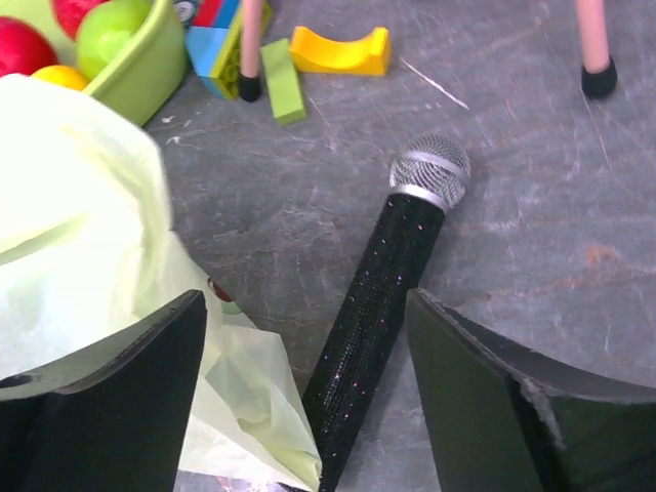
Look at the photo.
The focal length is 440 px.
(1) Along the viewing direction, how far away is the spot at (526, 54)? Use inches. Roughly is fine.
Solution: 13
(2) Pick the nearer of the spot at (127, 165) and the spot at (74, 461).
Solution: spot at (74, 461)
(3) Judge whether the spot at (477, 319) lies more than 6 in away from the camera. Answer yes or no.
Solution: Yes
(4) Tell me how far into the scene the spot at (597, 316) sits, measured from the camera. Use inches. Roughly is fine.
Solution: 10
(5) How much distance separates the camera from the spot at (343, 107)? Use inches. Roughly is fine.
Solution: 14
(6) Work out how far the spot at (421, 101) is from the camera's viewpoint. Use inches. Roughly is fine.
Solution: 13
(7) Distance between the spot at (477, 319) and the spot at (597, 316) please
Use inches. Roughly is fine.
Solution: 3
